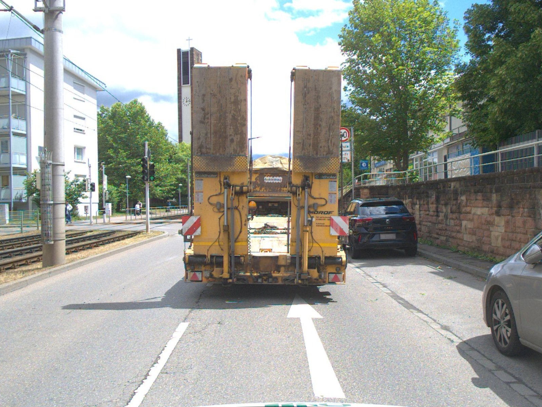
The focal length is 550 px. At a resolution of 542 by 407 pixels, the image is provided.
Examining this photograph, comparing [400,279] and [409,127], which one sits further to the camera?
[409,127]

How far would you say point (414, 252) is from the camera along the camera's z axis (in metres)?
14.6

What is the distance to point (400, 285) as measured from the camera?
32.5 ft

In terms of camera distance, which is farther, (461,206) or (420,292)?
(461,206)

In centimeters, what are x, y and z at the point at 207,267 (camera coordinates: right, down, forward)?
(-100, 96, 862)

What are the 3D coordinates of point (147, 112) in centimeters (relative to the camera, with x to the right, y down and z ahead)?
(-1476, -1032, 6543)

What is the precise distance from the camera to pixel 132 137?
6512cm

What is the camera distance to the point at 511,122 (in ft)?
54.2

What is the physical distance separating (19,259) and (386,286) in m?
11.9

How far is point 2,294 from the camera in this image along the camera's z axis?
28.9ft

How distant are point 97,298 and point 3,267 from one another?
6.38m

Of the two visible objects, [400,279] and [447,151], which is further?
[447,151]

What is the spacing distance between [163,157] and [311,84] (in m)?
60.3

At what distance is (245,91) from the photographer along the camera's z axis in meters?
8.20

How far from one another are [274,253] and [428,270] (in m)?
4.75

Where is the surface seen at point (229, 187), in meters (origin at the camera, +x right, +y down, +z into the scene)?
(-0.62, -0.23, 8.31)

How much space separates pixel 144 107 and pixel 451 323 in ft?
206

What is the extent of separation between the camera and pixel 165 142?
218 feet

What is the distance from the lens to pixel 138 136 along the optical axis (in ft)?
212

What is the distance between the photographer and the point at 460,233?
46.0 ft

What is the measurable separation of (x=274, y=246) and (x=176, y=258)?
631 cm

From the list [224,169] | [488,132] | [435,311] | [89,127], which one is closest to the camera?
[435,311]

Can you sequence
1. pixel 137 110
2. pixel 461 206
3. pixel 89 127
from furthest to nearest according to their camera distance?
1. pixel 137 110
2. pixel 89 127
3. pixel 461 206
